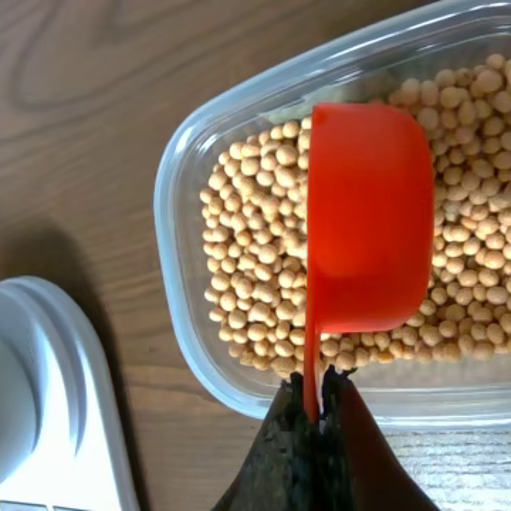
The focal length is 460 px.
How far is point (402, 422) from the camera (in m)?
0.136
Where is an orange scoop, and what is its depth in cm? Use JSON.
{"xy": [369, 172], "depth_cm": 10.3}
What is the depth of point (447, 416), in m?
0.130
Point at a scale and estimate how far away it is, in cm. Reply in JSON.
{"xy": [73, 477], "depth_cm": 30.3}
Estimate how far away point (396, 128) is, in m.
0.110
